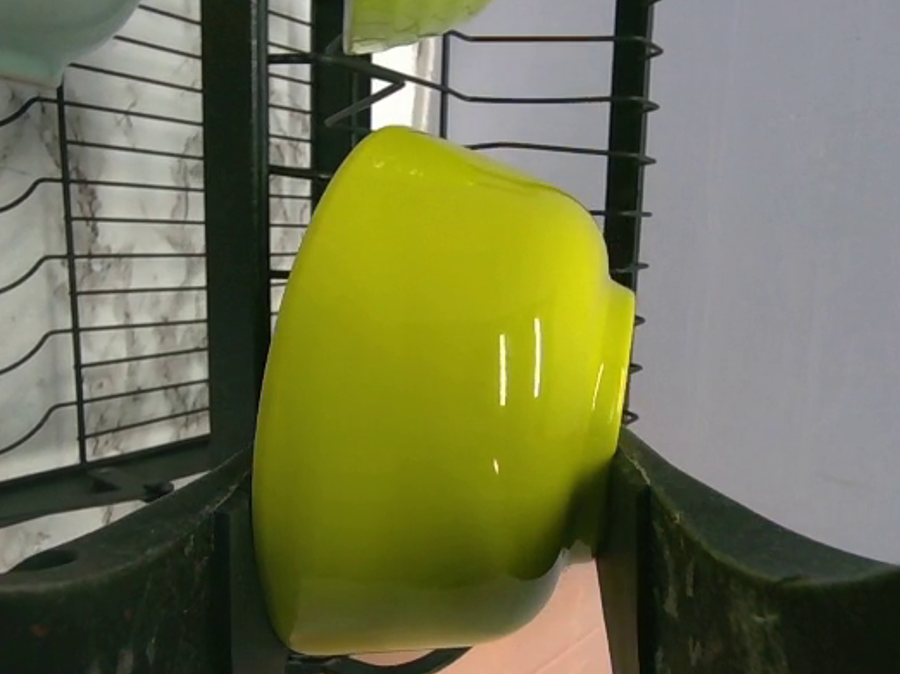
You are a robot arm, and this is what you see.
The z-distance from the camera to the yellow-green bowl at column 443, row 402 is 0.099 meters.
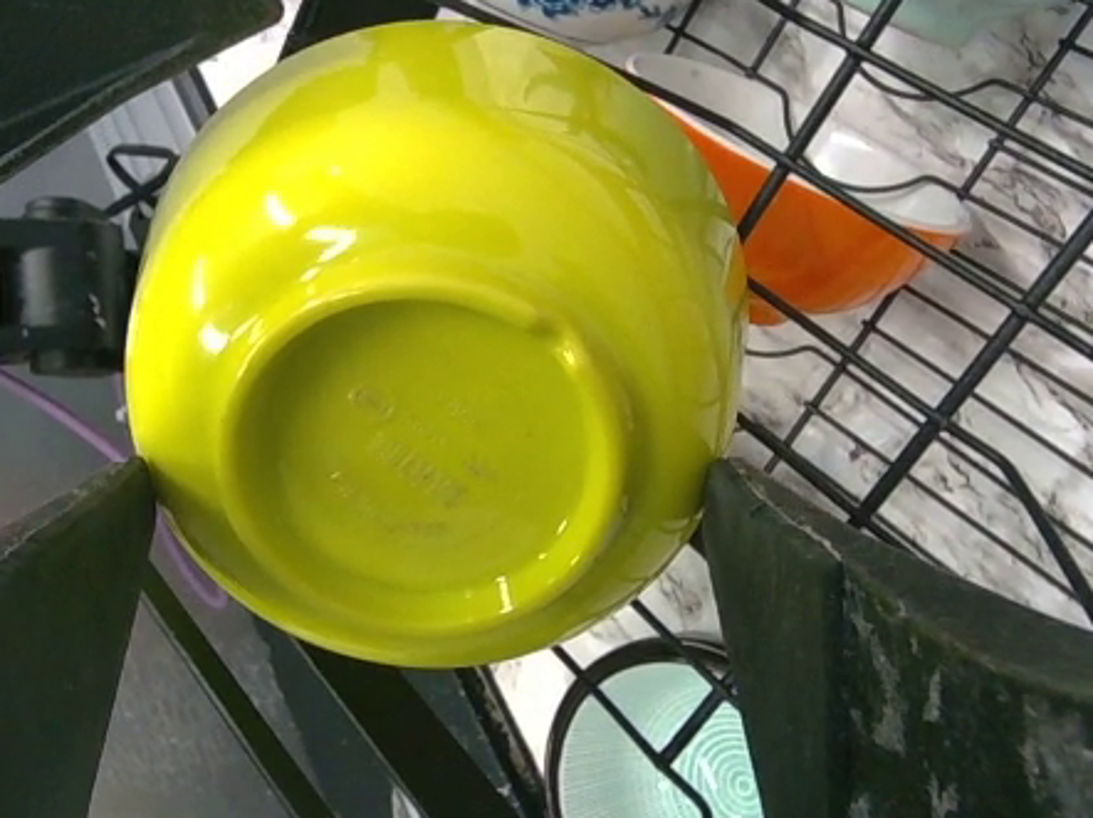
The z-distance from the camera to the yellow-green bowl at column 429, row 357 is 0.134 meters.
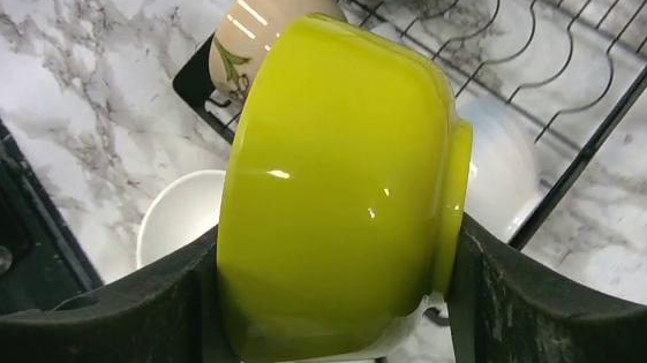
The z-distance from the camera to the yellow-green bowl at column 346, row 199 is 0.098 meters.
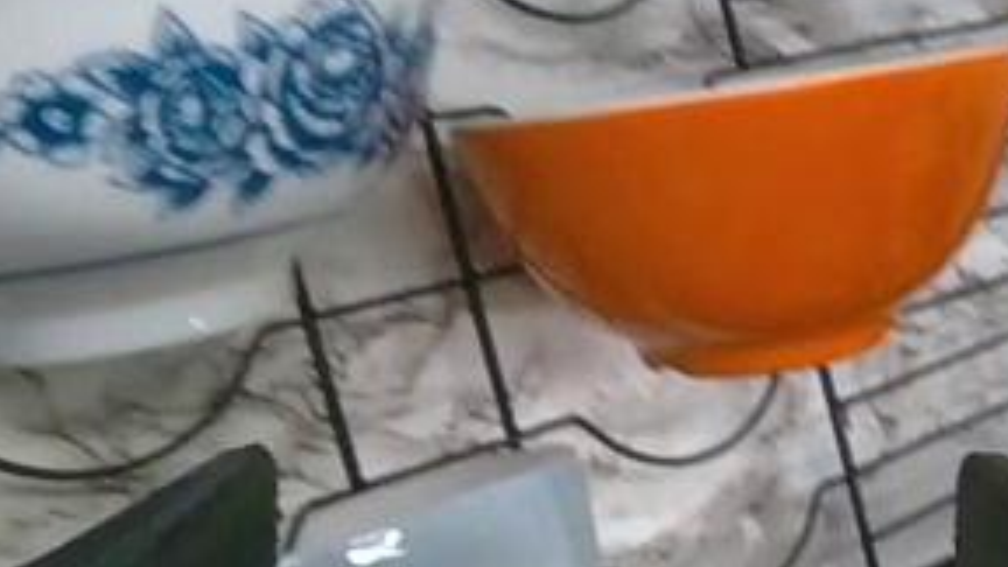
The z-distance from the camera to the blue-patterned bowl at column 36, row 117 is 0.164 meters.
